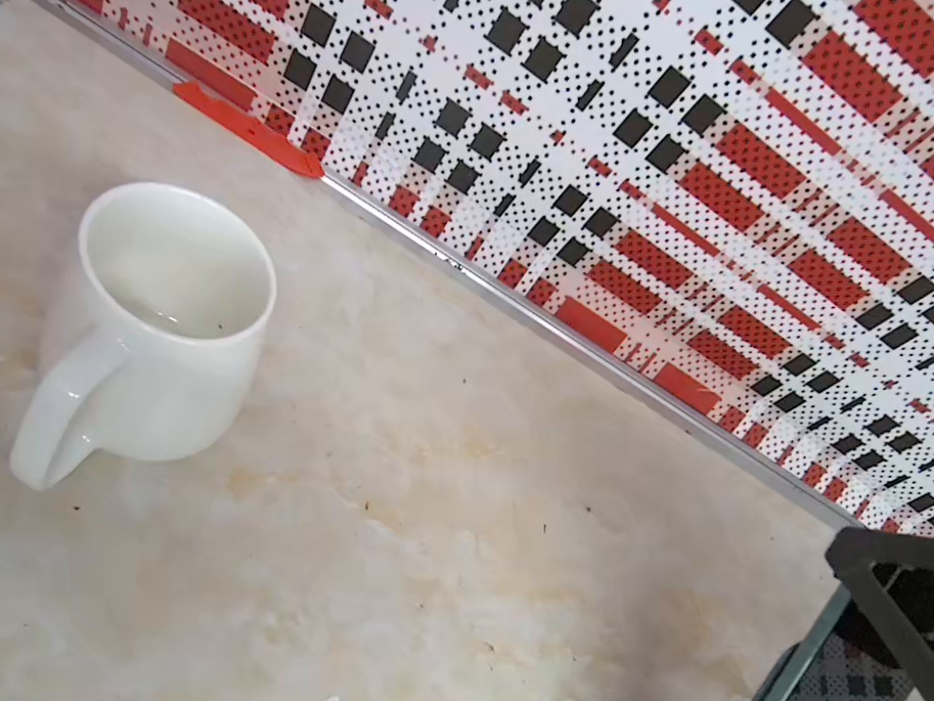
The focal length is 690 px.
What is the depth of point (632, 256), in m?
0.565
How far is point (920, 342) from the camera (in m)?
0.568
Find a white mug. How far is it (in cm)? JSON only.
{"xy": [115, 356], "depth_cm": 26.2}
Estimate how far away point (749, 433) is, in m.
0.666
